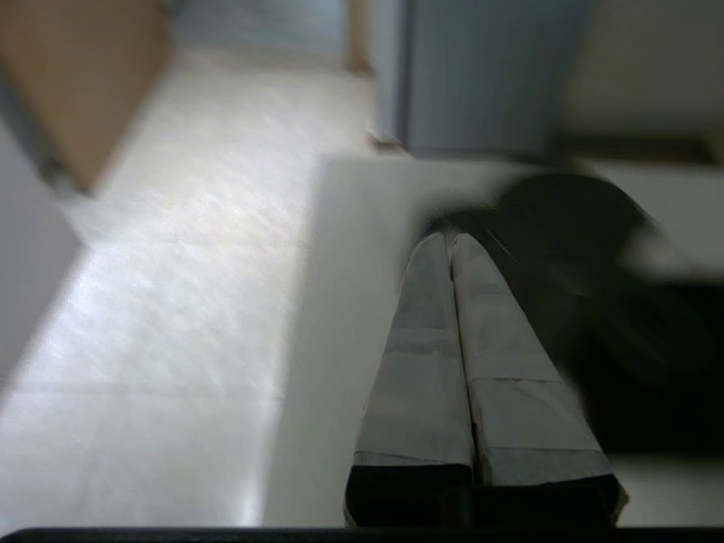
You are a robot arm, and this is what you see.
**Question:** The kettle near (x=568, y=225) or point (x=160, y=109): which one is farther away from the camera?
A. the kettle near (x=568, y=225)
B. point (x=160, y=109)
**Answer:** B

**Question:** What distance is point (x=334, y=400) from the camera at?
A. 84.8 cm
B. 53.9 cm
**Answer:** B

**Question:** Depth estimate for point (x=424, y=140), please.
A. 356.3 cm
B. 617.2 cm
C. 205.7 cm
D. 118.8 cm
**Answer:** C

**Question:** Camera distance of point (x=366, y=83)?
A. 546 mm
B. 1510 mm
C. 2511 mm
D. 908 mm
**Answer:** C

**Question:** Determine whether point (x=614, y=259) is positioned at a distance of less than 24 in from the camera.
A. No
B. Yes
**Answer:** B

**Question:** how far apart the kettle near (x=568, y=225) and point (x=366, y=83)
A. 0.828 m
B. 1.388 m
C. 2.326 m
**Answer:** C

